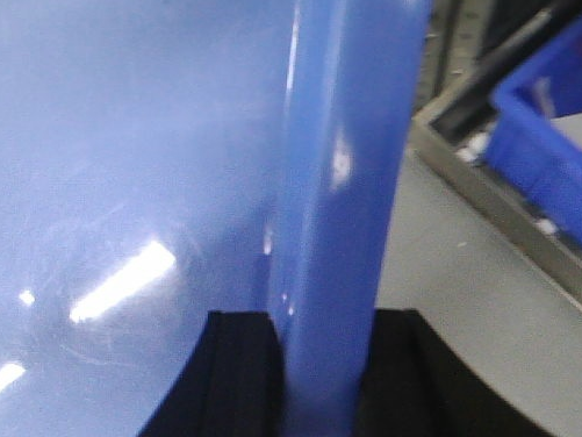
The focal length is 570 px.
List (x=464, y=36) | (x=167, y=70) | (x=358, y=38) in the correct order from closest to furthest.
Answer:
1. (x=358, y=38)
2. (x=167, y=70)
3. (x=464, y=36)

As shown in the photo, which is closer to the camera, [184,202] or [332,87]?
[332,87]

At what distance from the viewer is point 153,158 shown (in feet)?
0.44

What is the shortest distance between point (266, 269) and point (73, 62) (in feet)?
0.21

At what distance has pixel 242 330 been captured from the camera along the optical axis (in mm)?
100

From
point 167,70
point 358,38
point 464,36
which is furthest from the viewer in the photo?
point 464,36

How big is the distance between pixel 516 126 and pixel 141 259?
0.65 metres

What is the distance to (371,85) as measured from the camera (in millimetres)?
81

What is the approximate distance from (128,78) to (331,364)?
8.0 cm

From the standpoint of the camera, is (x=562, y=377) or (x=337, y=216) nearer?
(x=337, y=216)

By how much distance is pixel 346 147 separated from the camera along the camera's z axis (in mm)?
84

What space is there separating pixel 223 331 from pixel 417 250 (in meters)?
0.87

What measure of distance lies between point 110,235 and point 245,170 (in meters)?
0.04

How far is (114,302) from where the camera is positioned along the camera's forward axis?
5.83 inches

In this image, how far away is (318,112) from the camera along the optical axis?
8.7 centimetres

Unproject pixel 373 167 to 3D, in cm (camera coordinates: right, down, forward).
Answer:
(1.2, -0.8, 8.6)

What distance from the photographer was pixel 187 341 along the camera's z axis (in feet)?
0.50

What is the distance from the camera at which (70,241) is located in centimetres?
14.3

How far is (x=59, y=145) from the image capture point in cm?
13.6

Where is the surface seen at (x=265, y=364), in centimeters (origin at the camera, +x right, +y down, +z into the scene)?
(-0.4, 2.3, 9.1)

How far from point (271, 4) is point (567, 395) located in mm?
947

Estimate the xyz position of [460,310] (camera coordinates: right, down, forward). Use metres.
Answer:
(0.278, 0.151, 0.945)

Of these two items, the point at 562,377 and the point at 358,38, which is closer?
the point at 358,38
